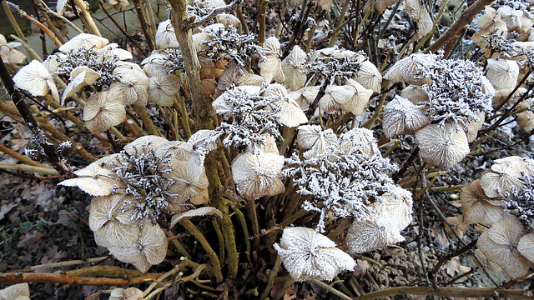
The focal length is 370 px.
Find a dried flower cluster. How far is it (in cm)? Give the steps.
Location: (143, 196)
Opposite edges: (99, 244), (194, 137)
Apparent span = √((194 - 99)² + (244 - 137)²) = 143 px
Physical span ≈ 8.5 cm
Depth = focal length · physical span / apparent span = 370 · 8.5 / 143 = 22.0 cm
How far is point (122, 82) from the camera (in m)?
0.253
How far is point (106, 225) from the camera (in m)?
0.213
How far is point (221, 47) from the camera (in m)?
0.252
